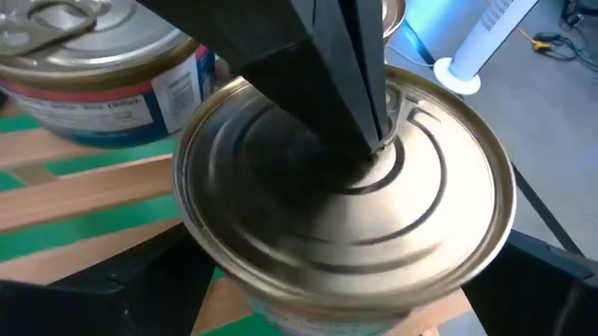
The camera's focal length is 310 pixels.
whats the distance to the tin located at column 348, row 242 from the gripper fingers
Close to 38 mm.

